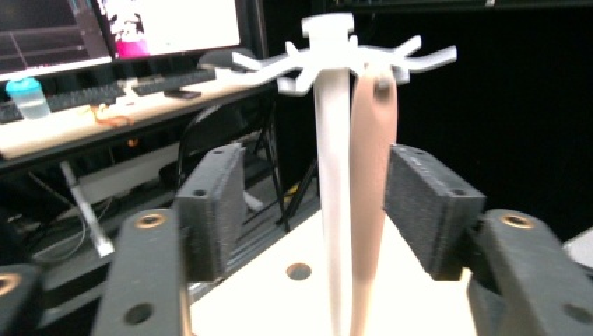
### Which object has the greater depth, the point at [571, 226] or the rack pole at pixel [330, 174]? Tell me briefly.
That would be the point at [571, 226].

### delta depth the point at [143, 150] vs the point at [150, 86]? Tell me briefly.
It's 10.9 in farther away.

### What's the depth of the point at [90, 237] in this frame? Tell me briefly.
Depth: 64.7 in.

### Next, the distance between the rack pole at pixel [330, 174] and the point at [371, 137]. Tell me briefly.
Around 1.9 in, point to point.

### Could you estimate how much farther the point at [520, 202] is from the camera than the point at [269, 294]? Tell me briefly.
It's 24.2 in deeper.

